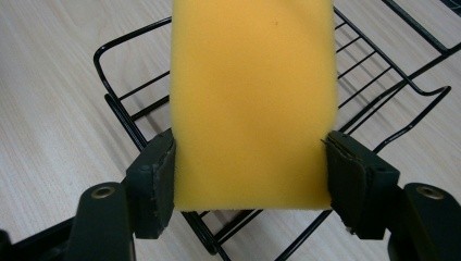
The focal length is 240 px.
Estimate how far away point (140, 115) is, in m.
0.181
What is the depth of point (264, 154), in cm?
9.2
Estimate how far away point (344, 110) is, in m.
0.211
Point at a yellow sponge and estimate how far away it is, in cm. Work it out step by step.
Pixel: (253, 96)
Edge pixels: (171, 105), (335, 105)
Apparent size = 335 - 171 = 164 px
Physical size ≈ 6.6 cm
Distance from the camera = focal length · physical size / apparent size = 240 · 6.6 / 164 = 9.7 cm
